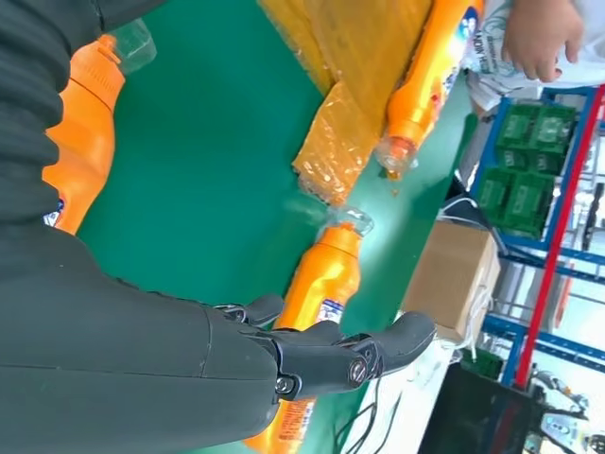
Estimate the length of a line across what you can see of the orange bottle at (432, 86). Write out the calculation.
Real size ≈ 6.5 cm
Endpoints: (407, 75), (448, 93)
Size in the image = √((448 − 407)² + (93 − 75)²) = 45 px
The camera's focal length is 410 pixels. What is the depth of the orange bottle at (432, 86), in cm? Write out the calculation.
Distance = focal length × real size ÷ size in the image = 410 × 6.5 ÷ 45 = 59.2 cm
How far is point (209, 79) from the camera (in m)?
0.349
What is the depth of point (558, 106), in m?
2.690
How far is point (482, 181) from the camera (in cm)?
263.6
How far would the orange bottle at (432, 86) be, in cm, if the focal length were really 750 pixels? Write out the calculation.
Distance = focal length × real size ÷ size in the image = 750 × 6.5 ÷ 45 = 108.3 cm
